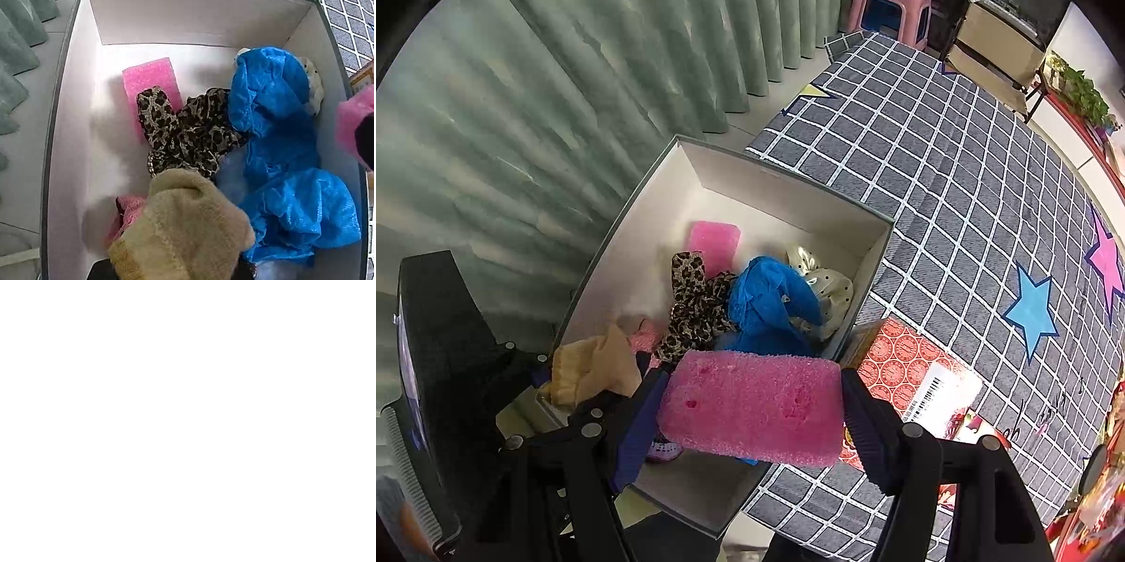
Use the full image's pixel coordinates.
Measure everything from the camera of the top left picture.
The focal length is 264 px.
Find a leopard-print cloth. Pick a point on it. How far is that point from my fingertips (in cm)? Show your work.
Where the fingertips would meet: pixel (168, 241), depth ~ 13.1 cm
Leopard-print cloth: pixel (189, 134), depth ~ 19.8 cm
Ahead = object depth - fingertip depth = 19.8 - 13.1 = 6.7 cm
Right of the fingertips ~ 1.5 cm
Down from the fingertips ~ -6.4 cm
Straight-line distance = sqrt(ahead**2 + right**2 + down**2) = sqrt(6.7**2 + 1.5**2 + (-6.4)**2) = 9.4 cm
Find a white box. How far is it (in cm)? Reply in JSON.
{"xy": [64, 121], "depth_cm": 15.9}
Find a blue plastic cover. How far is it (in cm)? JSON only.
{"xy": [284, 155], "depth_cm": 18.9}
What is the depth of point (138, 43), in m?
0.25
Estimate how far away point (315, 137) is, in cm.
19.7
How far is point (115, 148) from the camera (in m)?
0.23
